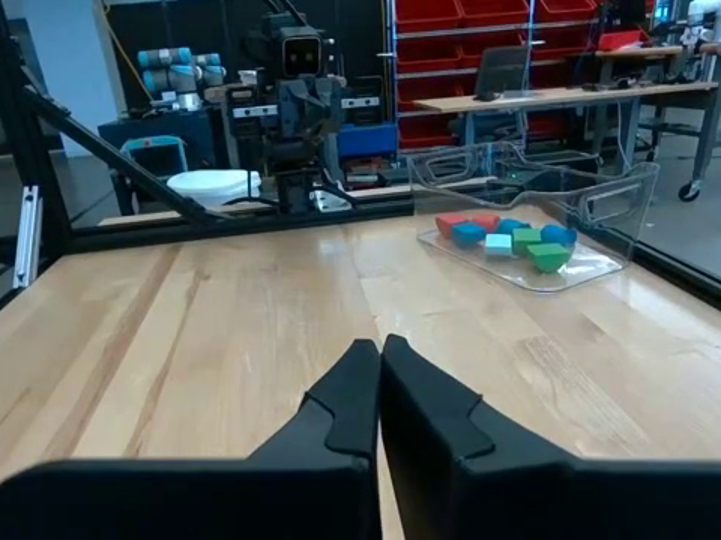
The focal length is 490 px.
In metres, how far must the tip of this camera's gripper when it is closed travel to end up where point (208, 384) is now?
0.317

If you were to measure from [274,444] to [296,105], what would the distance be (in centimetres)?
51.7

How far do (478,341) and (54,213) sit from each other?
2.043ft

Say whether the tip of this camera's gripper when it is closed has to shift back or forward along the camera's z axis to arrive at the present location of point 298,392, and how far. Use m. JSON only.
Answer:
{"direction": "forward", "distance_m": 0.265}

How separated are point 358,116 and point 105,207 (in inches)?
129.01

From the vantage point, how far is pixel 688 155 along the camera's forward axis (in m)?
4.182

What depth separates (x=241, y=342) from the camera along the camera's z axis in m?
0.447

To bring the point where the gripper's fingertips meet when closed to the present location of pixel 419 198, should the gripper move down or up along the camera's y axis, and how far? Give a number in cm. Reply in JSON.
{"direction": "up", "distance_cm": 11.7}

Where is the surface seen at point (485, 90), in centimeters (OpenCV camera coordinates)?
(91.3, -131.5, 360.9)

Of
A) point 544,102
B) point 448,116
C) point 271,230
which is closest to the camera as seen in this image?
point 271,230

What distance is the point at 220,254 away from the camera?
659 millimetres

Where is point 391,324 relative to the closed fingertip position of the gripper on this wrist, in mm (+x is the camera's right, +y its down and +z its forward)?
(24, 32, 351)

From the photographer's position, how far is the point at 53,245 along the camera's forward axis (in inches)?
27.14

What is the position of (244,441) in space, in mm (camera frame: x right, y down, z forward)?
(-80, 118, 327)

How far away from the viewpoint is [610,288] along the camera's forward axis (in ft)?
1.645

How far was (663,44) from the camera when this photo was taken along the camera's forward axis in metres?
3.561

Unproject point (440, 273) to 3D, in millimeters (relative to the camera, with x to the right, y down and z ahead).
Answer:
(91, 4, 559)

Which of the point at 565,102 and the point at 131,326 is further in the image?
the point at 565,102

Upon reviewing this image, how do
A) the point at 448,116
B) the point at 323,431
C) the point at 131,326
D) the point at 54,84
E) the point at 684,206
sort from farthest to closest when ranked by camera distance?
the point at 54,84
the point at 448,116
the point at 684,206
the point at 131,326
the point at 323,431

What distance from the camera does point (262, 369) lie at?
1.328 ft

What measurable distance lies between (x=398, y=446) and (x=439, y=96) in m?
4.283

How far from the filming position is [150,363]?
42.1 cm

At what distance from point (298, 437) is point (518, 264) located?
1.747 feet

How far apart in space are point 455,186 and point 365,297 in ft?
0.881

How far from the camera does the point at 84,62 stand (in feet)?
13.299

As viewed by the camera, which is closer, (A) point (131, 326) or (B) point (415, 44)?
(A) point (131, 326)

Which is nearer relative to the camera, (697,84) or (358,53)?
(697,84)
